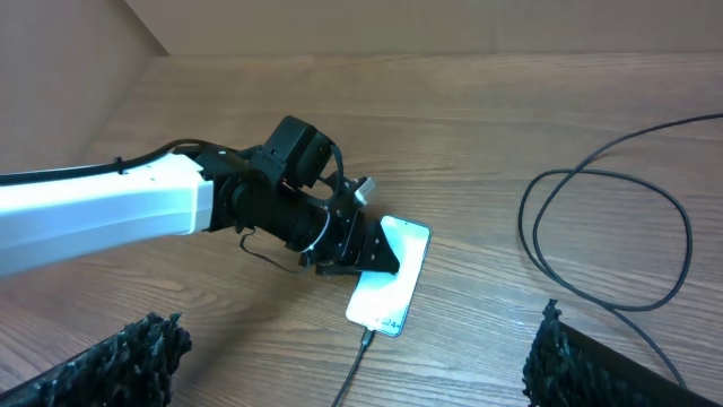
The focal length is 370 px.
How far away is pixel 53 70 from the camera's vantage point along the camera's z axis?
31.23 inches

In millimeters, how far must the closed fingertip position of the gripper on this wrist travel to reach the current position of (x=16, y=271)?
251

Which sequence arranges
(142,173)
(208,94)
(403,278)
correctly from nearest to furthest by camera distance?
(142,173) → (403,278) → (208,94)

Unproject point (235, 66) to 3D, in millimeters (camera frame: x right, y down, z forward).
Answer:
(-290, -321, 864)

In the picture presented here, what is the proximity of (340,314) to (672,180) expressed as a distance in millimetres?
475

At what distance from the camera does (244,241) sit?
61.4 cm

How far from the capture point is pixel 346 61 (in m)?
0.767

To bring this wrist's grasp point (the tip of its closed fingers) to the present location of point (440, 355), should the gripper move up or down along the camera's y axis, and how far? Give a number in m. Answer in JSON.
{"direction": "down", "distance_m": 0.155}

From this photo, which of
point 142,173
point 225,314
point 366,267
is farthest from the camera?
point 225,314

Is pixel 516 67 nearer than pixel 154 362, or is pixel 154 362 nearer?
pixel 154 362

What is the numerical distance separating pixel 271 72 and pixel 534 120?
0.553 m

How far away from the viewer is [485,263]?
49.0cm

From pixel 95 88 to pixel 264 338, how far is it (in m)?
0.771

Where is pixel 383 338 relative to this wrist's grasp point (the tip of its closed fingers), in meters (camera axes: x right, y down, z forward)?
(0.034, 0.144, 0.385)

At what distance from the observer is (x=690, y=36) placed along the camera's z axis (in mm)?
544

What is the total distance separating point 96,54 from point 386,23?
706 millimetres

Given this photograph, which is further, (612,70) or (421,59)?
(421,59)

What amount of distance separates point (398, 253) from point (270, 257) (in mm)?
207

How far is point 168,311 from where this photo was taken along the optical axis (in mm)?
591

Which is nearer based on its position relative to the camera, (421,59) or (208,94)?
(421,59)

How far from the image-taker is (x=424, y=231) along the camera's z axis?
526 mm

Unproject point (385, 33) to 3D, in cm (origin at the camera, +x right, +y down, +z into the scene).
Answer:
(5.4, -32.6, 70.7)

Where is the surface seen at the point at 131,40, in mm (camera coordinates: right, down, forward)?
(-588, -420, 943)

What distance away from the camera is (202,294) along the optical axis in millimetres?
587

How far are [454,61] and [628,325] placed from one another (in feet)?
1.647

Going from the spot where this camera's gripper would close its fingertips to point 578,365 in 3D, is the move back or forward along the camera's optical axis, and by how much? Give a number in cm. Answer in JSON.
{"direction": "back", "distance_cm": 1.9}

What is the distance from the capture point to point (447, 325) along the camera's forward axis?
467 mm
